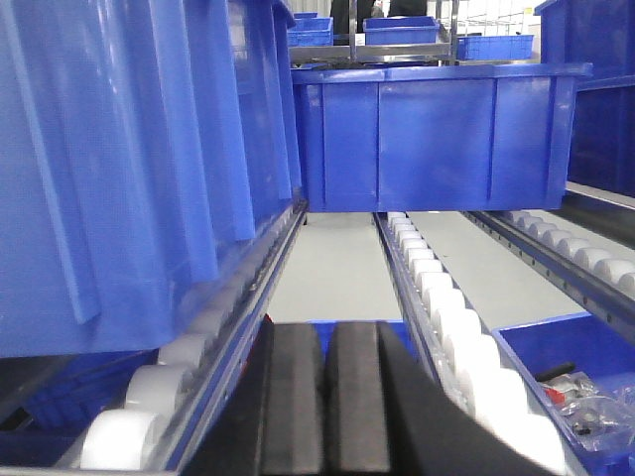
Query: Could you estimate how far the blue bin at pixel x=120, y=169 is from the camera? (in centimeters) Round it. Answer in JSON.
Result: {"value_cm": 19}
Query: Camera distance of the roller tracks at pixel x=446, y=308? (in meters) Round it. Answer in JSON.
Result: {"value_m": 0.34}
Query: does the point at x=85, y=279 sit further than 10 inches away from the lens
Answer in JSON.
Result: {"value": false}
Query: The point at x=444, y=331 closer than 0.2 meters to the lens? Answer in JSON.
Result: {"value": false}
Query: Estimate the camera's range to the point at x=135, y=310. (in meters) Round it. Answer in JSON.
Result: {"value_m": 0.20}
